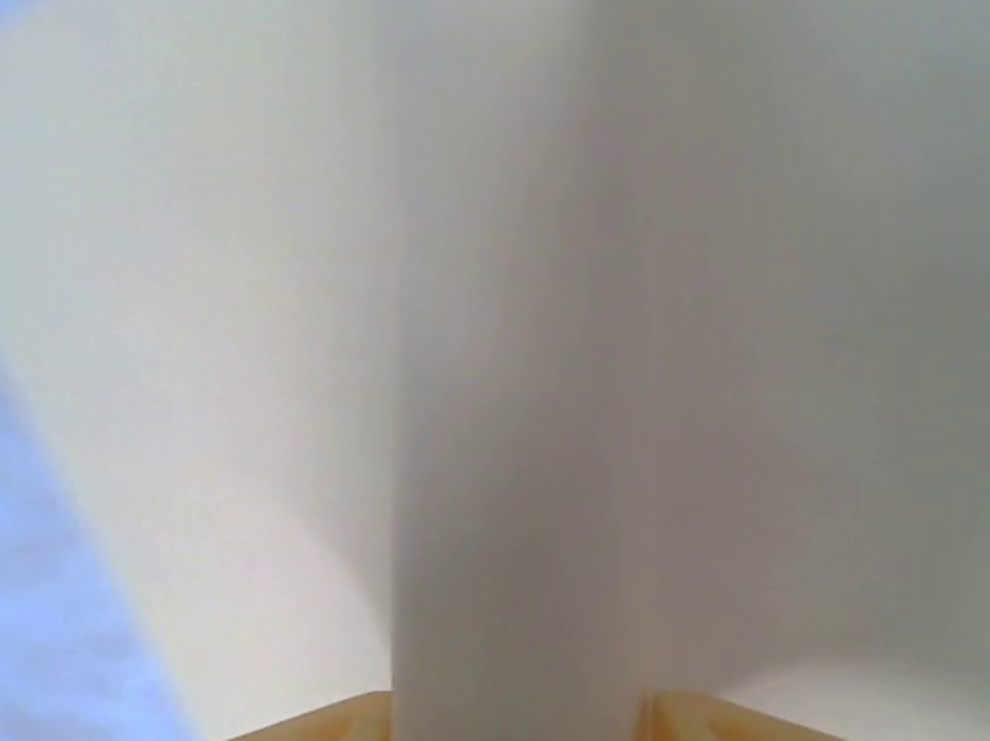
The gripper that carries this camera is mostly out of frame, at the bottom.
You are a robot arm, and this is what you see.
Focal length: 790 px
how much the gripper must go left-right, up-down and front-back for touching the sheet at (x=528, y=303) in mm? Answer in a sentence. The hand-frame displacement from the fingertips to the sheet at (x=528, y=303) is 0 mm to the left, 43 mm up and 30 mm forward.
